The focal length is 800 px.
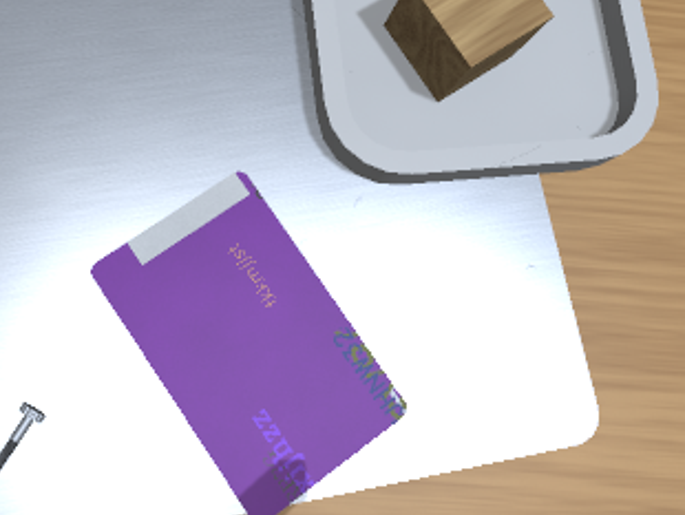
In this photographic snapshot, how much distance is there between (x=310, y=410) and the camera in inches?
9.07

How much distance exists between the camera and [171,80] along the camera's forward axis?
236 millimetres

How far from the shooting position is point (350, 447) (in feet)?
0.758

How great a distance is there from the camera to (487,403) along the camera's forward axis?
9.50 inches

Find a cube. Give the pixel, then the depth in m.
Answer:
[465,16], 0.221 m

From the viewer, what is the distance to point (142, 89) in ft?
0.768

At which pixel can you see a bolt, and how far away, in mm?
[16, 436], 210 mm

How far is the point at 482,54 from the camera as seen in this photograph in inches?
8.68

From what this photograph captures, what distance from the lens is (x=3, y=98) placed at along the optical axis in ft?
0.740

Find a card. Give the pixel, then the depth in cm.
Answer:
[248, 345], 22.9 cm
